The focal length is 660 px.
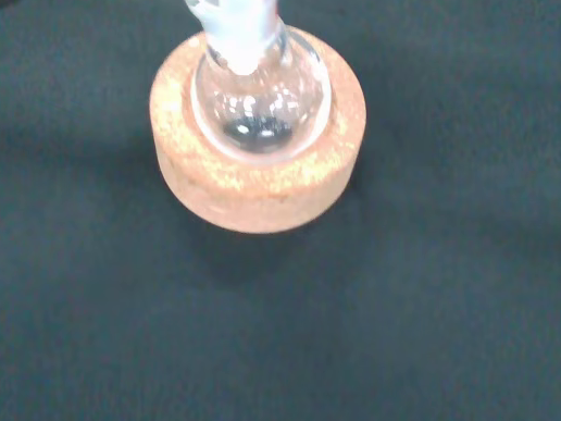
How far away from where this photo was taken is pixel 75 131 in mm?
253

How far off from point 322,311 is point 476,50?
14.3 cm

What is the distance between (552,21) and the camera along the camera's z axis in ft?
1.005

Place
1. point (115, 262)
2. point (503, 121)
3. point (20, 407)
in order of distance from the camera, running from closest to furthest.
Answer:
point (20, 407), point (115, 262), point (503, 121)

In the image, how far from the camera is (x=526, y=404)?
0.221 m

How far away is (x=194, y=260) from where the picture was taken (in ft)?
0.766

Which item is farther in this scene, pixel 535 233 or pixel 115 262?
pixel 535 233

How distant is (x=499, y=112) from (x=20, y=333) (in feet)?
0.664

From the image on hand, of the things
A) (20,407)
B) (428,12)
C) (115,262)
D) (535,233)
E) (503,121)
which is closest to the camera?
(20,407)

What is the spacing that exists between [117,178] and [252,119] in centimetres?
6.0

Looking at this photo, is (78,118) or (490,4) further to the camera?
(490,4)

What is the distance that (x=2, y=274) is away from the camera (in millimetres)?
224

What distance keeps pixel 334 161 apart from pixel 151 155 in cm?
7.2

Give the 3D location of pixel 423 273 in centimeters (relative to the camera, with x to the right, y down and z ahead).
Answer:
(5.2, 2.3, 24.0)

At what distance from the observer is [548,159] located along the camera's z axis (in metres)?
0.269

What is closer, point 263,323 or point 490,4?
point 263,323

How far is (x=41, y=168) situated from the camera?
0.245m

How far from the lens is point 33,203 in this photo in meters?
0.238

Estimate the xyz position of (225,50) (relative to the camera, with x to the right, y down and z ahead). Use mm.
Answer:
(-16, -48, 202)

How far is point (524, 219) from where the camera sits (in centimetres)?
25.5

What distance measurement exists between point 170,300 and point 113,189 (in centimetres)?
4.8

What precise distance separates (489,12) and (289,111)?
0.137 meters

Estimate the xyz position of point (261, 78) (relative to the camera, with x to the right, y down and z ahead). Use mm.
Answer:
(-6, -42, 211)
